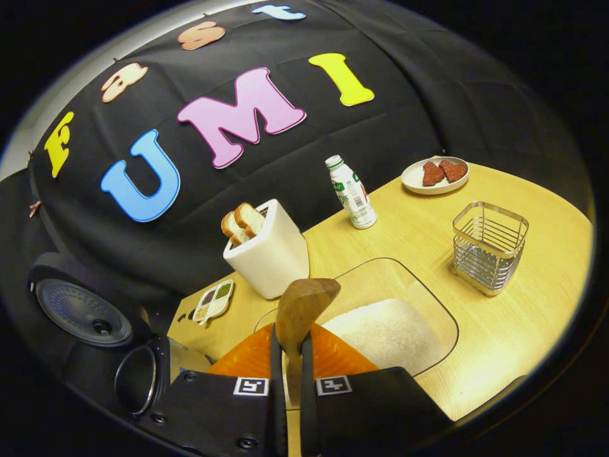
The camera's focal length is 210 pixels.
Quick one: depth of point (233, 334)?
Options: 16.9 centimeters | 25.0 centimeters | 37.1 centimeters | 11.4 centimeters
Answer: 37.1 centimeters
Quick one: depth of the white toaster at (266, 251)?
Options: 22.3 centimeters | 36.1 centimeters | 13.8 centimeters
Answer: 36.1 centimeters
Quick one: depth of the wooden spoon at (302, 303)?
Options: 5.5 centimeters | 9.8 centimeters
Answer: 9.8 centimeters
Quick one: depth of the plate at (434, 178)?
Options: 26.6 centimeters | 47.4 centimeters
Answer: 47.4 centimeters
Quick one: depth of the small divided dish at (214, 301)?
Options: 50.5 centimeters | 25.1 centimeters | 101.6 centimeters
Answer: 50.5 centimeters
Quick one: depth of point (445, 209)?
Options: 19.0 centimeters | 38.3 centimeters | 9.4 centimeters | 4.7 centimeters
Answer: 38.3 centimeters
